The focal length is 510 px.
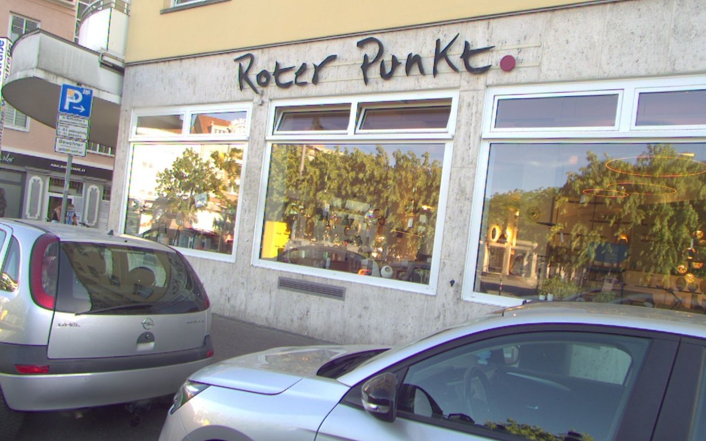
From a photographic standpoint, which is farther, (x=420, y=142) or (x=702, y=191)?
(x=702, y=191)

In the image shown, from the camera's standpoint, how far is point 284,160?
8746 mm

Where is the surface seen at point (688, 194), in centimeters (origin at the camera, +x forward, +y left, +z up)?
(1226, -821, 61)

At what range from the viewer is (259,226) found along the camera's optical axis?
27.3ft

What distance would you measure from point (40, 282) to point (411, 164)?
395 inches

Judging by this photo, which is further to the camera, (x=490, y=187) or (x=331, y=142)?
(x=331, y=142)

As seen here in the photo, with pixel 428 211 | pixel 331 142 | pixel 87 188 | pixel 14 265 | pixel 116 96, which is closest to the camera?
pixel 14 265

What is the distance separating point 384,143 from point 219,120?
21.5ft

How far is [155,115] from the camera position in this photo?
10.0 m

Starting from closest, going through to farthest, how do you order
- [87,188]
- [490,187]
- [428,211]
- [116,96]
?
[490,187] → [116,96] → [428,211] → [87,188]

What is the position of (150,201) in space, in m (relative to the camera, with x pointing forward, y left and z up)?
(10.89, 4.22, 0.36)

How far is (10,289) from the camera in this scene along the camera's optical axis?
11.7ft

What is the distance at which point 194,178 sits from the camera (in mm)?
11754

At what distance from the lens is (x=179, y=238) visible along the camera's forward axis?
9.41m

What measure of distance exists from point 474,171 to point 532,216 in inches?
217

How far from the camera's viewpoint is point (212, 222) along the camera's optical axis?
920cm

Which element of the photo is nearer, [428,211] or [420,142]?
[420,142]

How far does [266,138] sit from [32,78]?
4.58 m

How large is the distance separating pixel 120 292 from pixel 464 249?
4.10m

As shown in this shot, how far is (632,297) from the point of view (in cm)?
963

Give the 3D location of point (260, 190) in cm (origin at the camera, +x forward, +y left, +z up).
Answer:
(838, 149, 45)

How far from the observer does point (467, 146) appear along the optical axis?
6.52 metres

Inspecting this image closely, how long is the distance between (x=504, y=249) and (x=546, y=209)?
9.22 metres
